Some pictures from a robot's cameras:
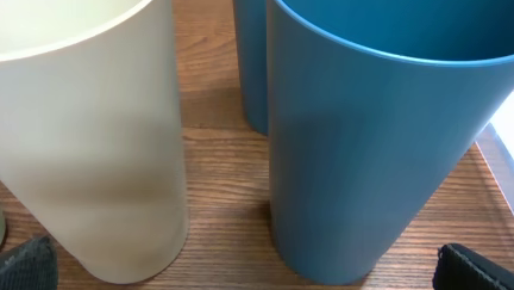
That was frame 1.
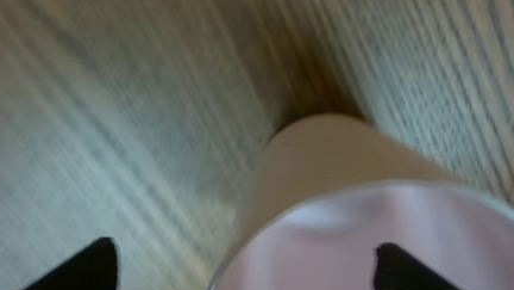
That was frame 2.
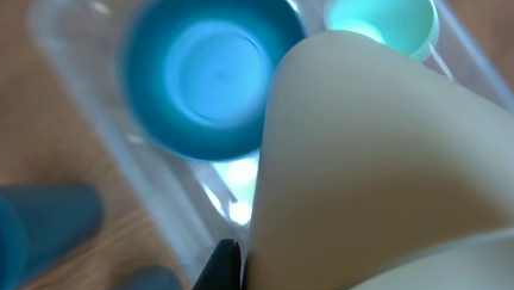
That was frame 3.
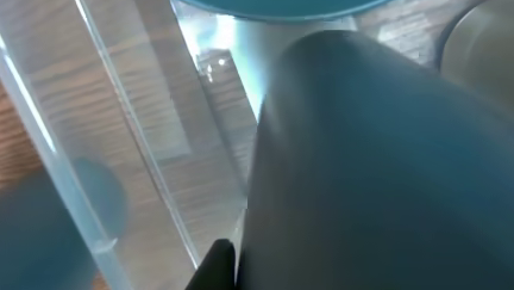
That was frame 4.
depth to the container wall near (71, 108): 240 millimetres
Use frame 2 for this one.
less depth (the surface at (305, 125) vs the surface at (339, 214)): the surface at (305, 125)
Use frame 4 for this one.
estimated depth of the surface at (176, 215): 263 millimetres
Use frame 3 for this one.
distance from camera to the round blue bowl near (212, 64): 398 millimetres
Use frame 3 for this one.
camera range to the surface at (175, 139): 361 millimetres
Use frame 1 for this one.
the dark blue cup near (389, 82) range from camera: 100 millimetres
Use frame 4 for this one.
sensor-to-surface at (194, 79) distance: 229 millimetres
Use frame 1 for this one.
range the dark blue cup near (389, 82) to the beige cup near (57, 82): 89 millimetres
